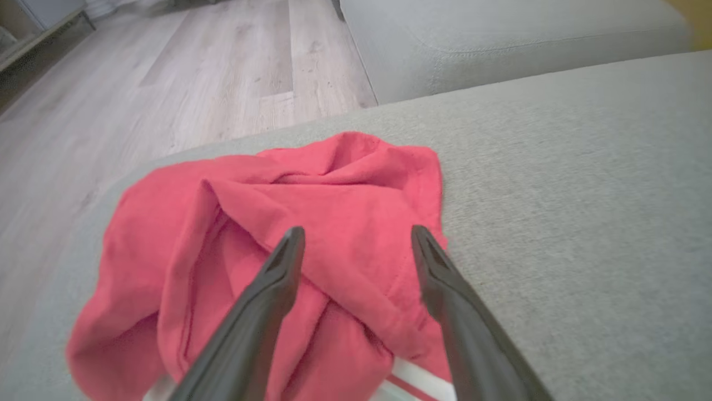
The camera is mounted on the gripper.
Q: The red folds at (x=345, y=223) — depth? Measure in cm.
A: That's 14.6 centimetres.
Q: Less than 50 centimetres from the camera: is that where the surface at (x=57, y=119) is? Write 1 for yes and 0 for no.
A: 0
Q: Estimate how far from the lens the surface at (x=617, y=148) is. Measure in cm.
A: The camera is 21.2 centimetres from the surface at (x=617, y=148).
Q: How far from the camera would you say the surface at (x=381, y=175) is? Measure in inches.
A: It's 7.5 inches away.
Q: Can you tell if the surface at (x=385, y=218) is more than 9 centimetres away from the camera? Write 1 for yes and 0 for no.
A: 1
